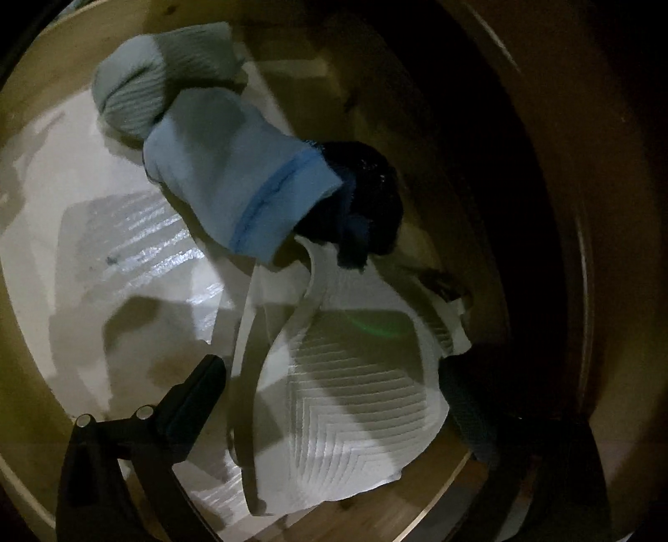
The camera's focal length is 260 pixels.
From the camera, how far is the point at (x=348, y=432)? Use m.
The point at (x=348, y=432) sits about 0.091 meters away.

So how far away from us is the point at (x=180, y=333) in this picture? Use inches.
The point at (x=180, y=333) sits about 4.6 inches away.

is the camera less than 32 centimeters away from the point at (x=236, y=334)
yes

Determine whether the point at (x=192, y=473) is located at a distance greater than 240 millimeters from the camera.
no

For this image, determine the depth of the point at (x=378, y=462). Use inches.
It's 3.7 inches away.

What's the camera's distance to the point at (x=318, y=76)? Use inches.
6.7 inches or so.

